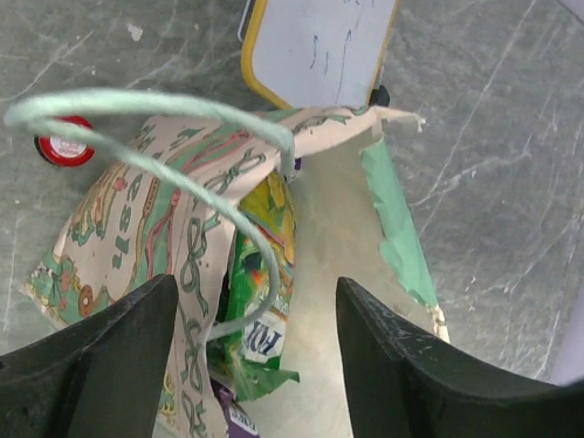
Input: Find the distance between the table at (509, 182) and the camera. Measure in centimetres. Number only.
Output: 63.9
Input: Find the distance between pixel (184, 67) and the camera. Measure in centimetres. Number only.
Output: 39.8
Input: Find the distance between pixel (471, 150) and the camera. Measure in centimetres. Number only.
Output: 59.1
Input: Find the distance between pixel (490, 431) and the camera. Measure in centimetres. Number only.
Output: 4.9
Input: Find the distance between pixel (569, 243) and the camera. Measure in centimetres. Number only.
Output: 73.7
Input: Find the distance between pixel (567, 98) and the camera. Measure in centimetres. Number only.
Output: 67.3
